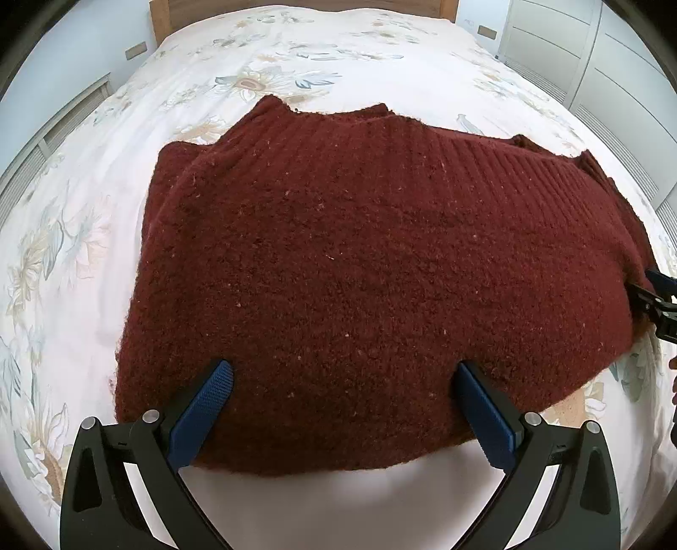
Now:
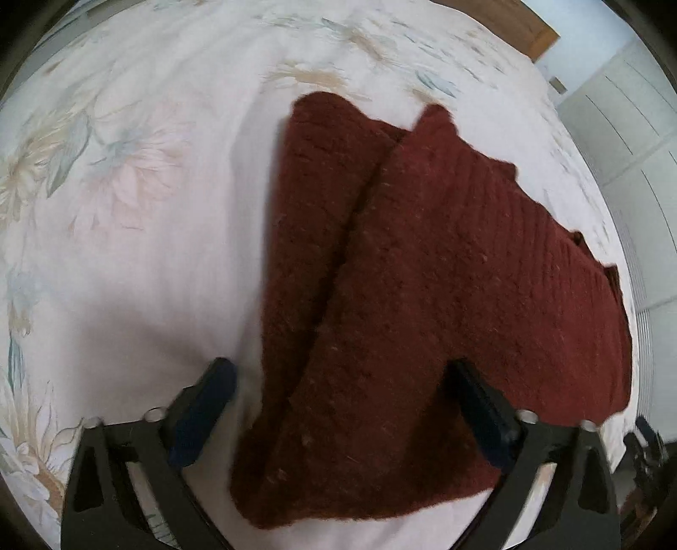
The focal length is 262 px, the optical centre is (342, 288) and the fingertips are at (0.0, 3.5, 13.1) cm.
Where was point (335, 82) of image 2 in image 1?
[207, 128]
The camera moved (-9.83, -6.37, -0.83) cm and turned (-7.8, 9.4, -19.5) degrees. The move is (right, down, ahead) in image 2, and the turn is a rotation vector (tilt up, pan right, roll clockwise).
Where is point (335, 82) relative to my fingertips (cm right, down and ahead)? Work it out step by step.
Same point in image 1: (207, 128)
Lens distortion: too large to triangulate
Estimated depth ≈ 18.3 cm
Right of the camera ≈ -0.7 cm
Down from the camera ≈ -18.7 cm
Offset = (right, down, depth) − fingertips = (-0.7, -18.7, 18.3) − (0.0, 3.5, 13.1) = (-0.7, -22.2, 5.2) cm
Between the fingers? no
